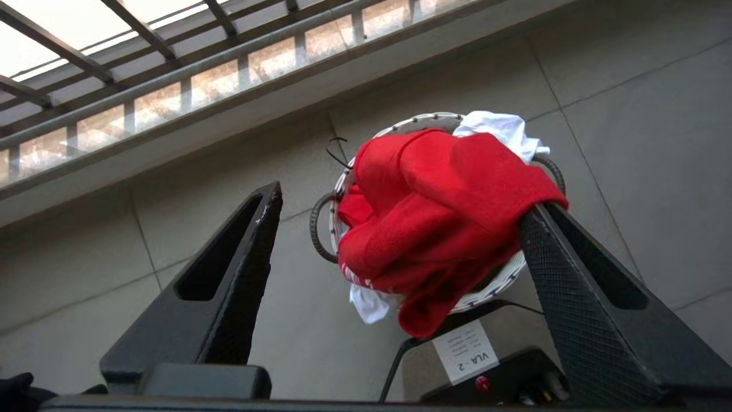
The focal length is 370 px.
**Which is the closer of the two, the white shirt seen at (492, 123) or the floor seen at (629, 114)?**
the white shirt

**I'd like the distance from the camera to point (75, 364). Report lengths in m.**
~1.067 meters

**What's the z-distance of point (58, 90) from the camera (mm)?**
~746 millimeters

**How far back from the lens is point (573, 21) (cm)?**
~106.7 centimeters

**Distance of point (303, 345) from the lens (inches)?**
~40.6 inches

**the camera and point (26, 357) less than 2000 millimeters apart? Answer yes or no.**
yes

